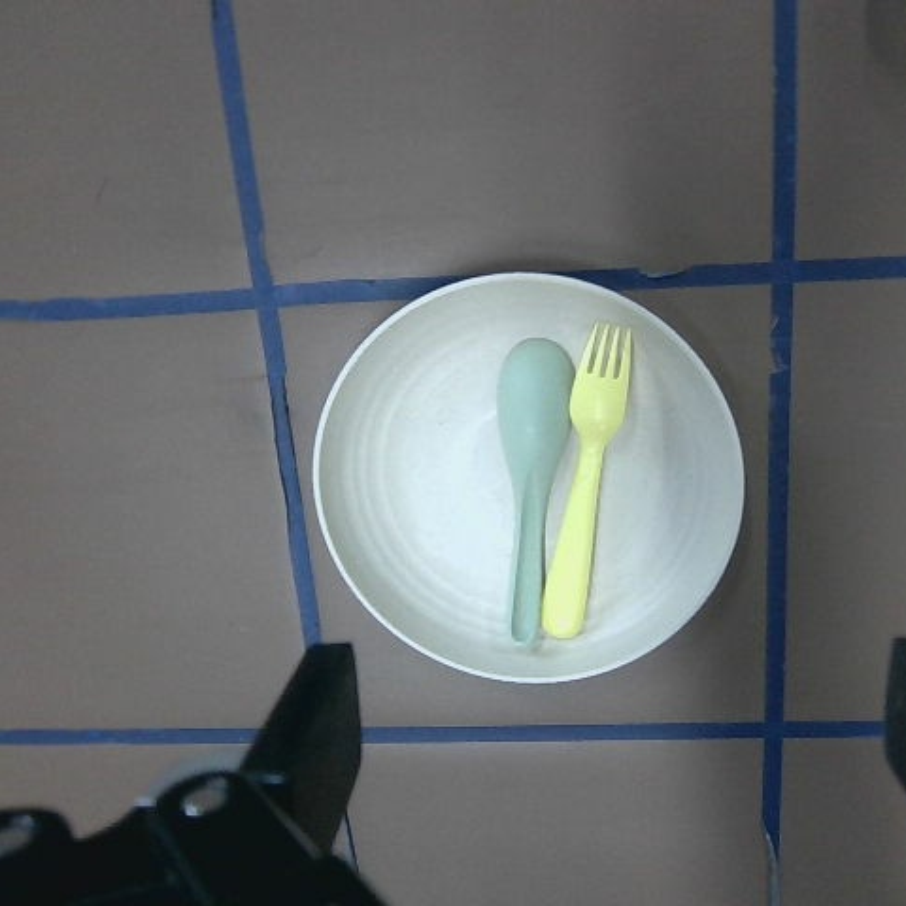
What depth would a depth sensor at the camera report for the plate at (414, 489)? Roughly is fine. Answer: About 17 inches.
Left/right offset of the plate at (414, 489) with respect to the end effector? Roughly is fine. Answer: Left by 3 inches.
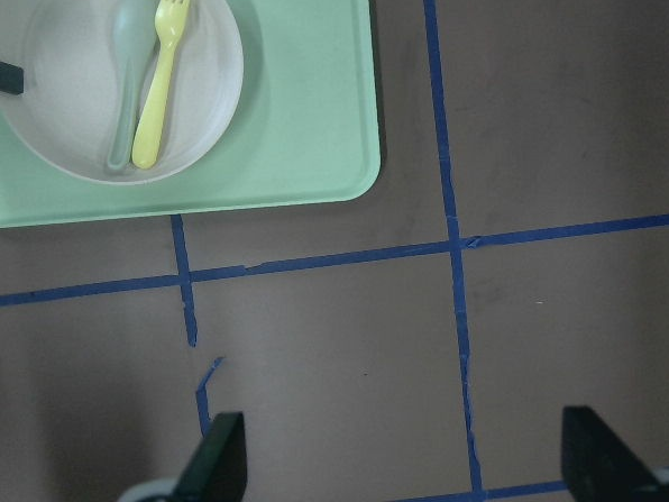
What depth would a depth sensor at the camera report for the tray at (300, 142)? Roughly is fine. Answer: About 18 inches.
Left/right offset of the tray with respect to the end effector? Roughly is fine. Answer: Left by 3 inches.
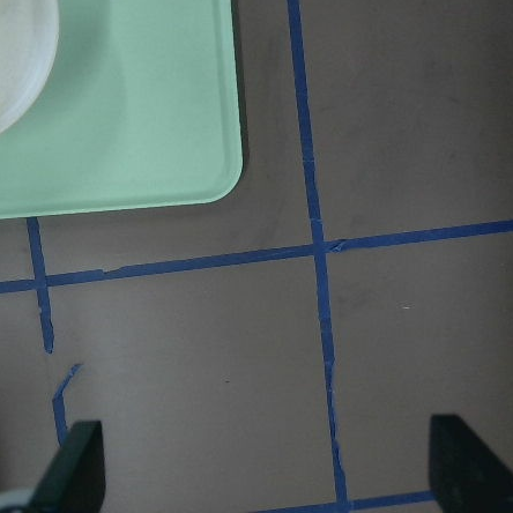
What depth would a depth sensor at the camera report for the plate at (19, 38)? Roughly is fine. Answer: About 18 inches.
Left/right offset of the tray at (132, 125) with respect to the end effector? Roughly is fine. Answer: Left by 4 inches.
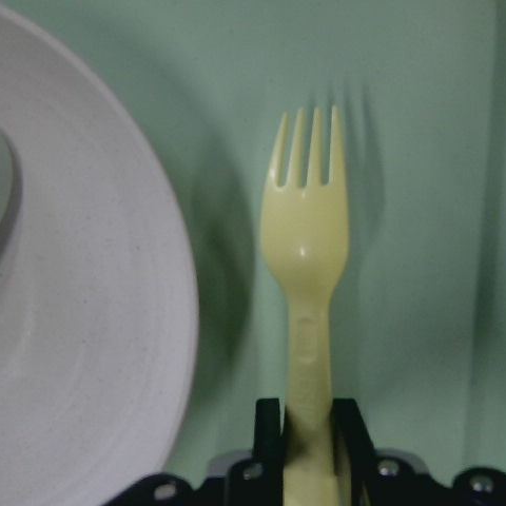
What depth would a depth sensor at the camera report for the plate at (74, 358)? Roughly is fine. Answer: About 7 inches.
Left/right offset of the plate at (74, 358) with respect to the end effector? Roughly is fine. Answer: Left by 3 inches.
